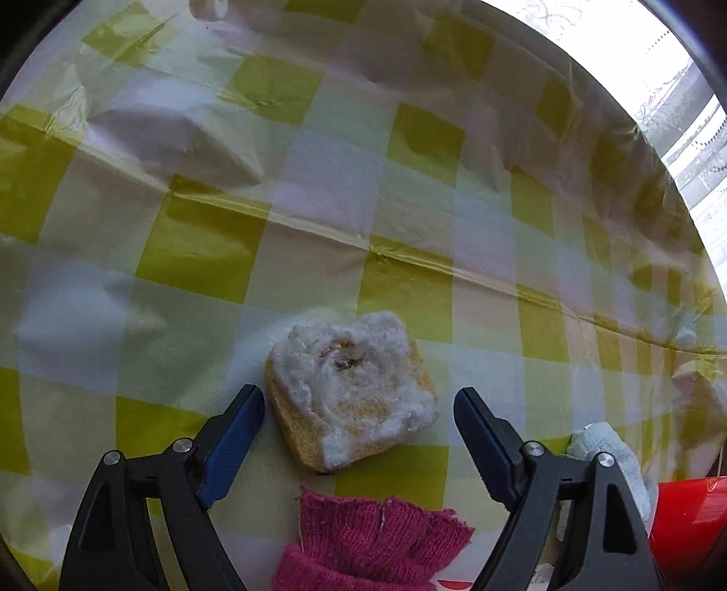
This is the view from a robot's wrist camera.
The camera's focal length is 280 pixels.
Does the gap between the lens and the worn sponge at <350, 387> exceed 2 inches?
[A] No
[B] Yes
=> B
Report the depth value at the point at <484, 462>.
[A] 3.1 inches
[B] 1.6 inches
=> A
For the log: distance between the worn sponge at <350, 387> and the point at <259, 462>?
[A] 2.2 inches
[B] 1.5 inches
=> A
